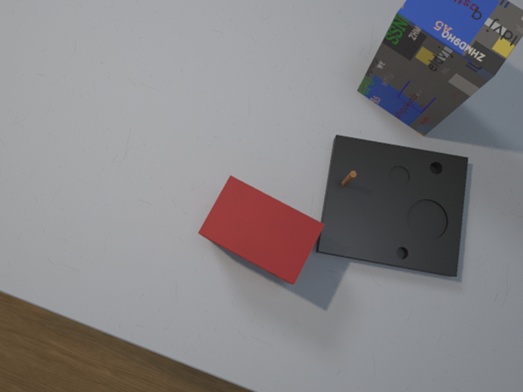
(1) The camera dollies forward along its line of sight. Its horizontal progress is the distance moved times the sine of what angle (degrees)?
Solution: 11 deg
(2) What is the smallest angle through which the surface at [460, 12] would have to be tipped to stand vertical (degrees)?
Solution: 90 deg
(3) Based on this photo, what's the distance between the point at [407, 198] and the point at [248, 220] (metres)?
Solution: 0.195 m
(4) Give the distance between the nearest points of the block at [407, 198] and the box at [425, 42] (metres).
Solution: 0.024 m
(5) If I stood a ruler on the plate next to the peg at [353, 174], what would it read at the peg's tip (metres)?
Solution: 0.048 m
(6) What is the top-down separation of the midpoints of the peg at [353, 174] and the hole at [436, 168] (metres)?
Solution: 0.109 m
